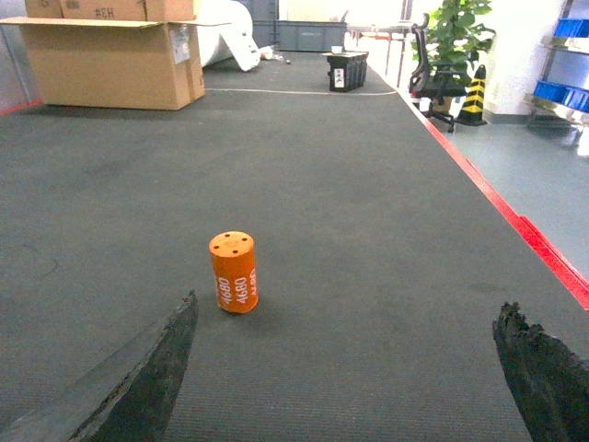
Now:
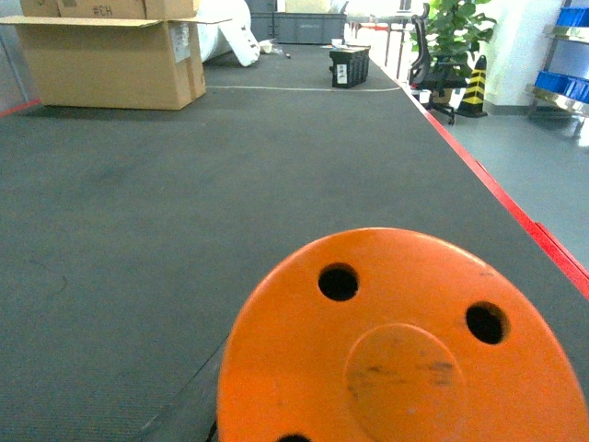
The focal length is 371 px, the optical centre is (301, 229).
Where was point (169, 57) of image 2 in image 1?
[169, 58]
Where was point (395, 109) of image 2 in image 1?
[390, 111]
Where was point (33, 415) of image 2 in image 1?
[17, 383]
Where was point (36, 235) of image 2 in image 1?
[30, 221]
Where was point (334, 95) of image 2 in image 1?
[331, 98]
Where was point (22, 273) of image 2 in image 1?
[14, 256]
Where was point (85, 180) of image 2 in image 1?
[81, 173]
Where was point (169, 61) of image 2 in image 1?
[169, 62]
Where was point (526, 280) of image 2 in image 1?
[507, 268]
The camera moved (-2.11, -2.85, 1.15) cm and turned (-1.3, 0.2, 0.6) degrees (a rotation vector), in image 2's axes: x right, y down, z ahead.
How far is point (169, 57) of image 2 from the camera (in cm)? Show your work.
Match in image 1: (169, 58)
Lens distortion: small
With the camera's turn undone = (169, 58) rotated by (1.3, -0.2, -0.6) degrees = (164, 49)
Parallax in y = 49 − 57 = -8 px, too small to triangulate
Estimated depth ≈ 106.2 cm
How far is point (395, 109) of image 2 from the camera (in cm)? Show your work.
Match in image 1: (390, 111)
Lens distortion: small
With the camera's turn undone = (390, 111) rotated by (1.3, -0.2, -0.6) degrees = (388, 101)
Parallax in y = 101 − 109 = -8 px, too small to triangulate
Estimated depth ≈ 119.3 cm
